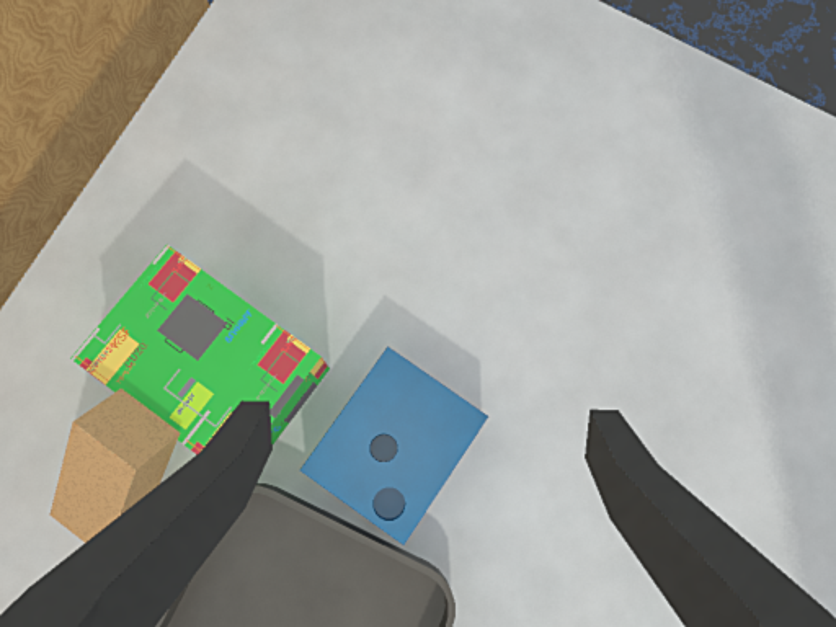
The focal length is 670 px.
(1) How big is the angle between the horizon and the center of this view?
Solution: about 78 deg
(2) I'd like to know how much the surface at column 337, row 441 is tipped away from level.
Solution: about 0 deg
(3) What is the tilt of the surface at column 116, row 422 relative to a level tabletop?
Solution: about 45 deg
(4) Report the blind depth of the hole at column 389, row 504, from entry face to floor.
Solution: about 1.7 centimeters
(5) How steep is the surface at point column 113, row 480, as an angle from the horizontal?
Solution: about 45 deg
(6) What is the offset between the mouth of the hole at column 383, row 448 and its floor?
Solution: about 2.8 centimeters
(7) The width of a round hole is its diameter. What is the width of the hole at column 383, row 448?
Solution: about 1.9 centimeters
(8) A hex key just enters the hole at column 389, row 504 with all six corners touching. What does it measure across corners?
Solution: about 2.1 centimeters
